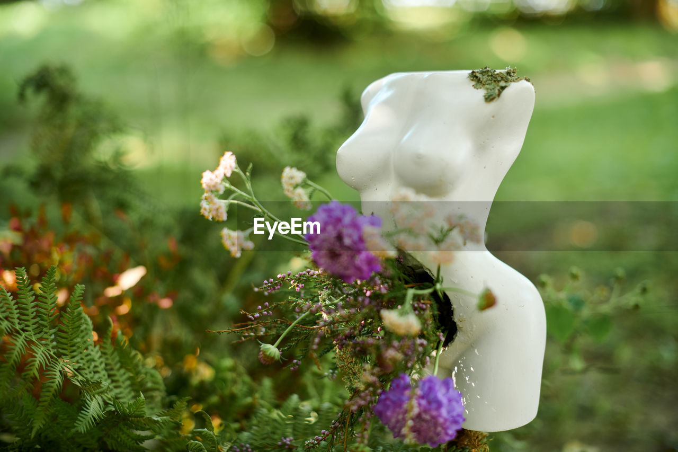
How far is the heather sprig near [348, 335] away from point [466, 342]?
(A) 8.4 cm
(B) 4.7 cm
A
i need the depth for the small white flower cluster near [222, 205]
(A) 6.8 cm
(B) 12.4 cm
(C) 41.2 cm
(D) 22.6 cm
C
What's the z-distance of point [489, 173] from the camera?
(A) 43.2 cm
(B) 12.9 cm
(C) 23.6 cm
A
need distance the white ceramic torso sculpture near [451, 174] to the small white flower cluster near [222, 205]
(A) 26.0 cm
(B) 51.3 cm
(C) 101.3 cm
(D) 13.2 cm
D
